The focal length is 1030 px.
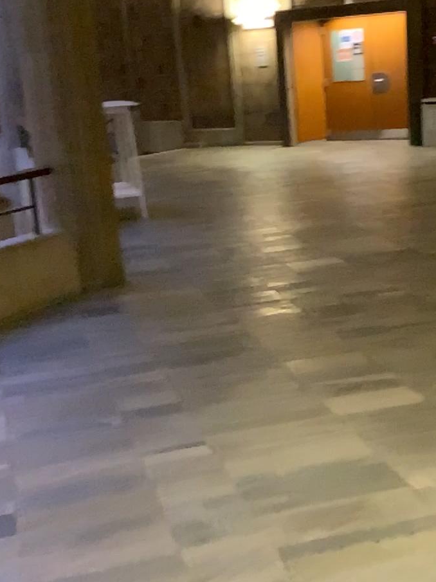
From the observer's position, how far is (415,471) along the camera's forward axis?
386cm

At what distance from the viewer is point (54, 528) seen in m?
3.67

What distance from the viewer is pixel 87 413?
4.86m

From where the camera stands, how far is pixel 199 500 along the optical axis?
3784 mm
